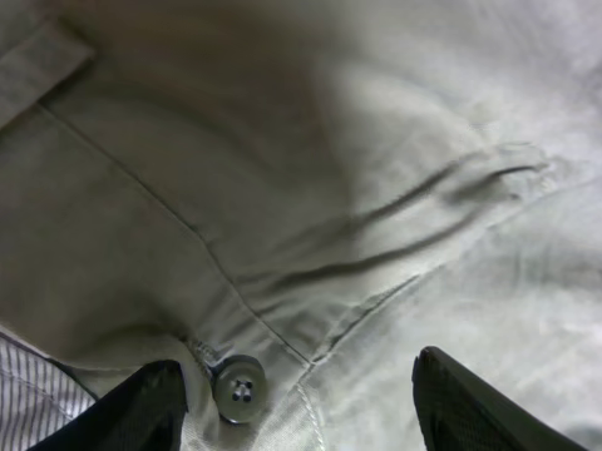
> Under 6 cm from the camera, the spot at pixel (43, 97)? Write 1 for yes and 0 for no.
0
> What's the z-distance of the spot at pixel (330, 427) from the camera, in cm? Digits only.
13.9
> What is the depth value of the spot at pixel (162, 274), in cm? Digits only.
10.5
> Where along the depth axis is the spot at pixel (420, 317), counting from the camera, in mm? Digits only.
156
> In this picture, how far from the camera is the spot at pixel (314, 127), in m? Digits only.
0.123
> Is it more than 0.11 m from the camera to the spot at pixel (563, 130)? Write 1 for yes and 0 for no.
1
